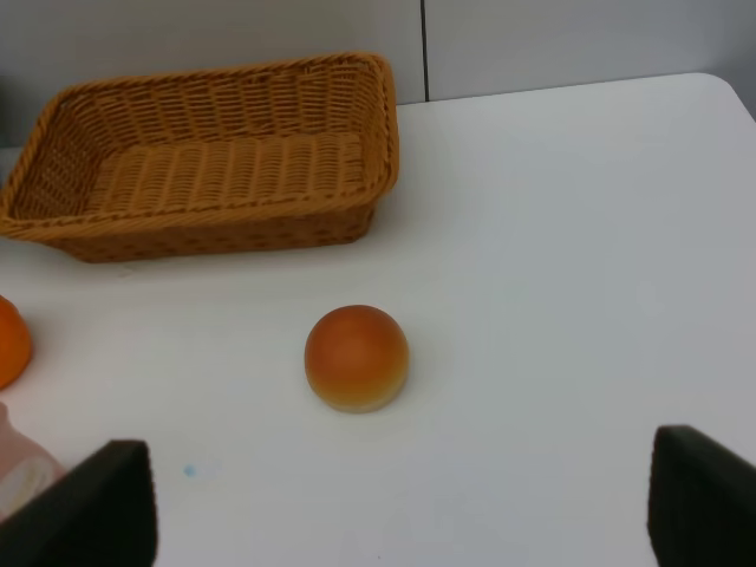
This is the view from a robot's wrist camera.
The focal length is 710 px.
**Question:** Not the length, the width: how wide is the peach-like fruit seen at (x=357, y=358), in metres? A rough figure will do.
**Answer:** 0.06 metres

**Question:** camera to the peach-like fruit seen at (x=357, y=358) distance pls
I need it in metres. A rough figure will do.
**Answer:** 0.42 metres

